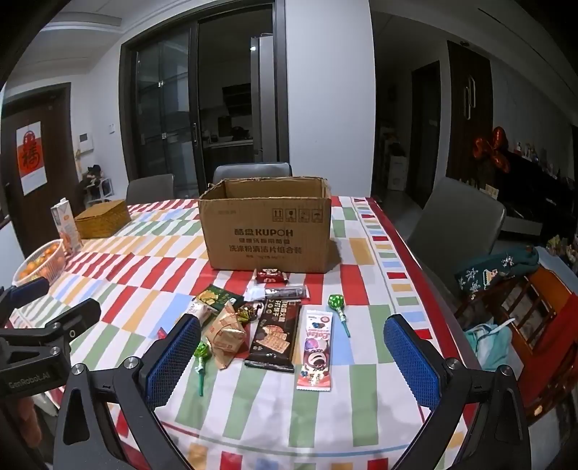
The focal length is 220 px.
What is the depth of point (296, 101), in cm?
123.7
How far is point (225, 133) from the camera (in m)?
3.394
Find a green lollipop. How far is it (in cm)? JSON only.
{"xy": [336, 302], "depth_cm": 32.8}
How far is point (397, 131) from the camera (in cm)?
299.5
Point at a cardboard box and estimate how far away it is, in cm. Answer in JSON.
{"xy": [257, 222], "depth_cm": 36.7}
